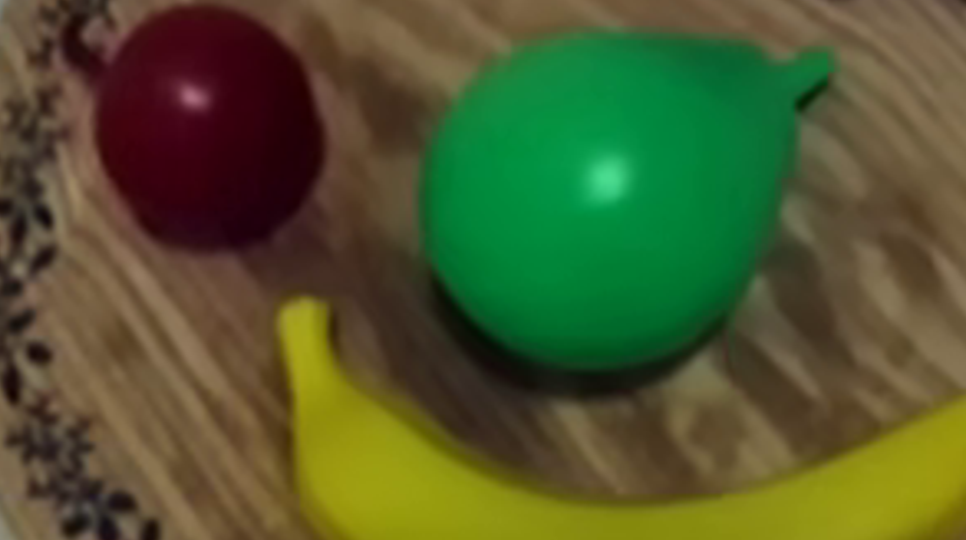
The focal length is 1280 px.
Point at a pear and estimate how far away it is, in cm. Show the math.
Location: (614, 146)
Endpoints: (422, 182), (776, 219)
Size in the image = √((776 - 422)² + (219 - 182)²) = 356 px
True size ≈ 6.8 cm
Depth = focal length · true size / size in the image = 1280 · 6.8 / 356 = 24.4 cm
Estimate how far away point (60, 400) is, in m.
0.293
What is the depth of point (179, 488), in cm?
28.8
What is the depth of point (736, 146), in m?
0.232
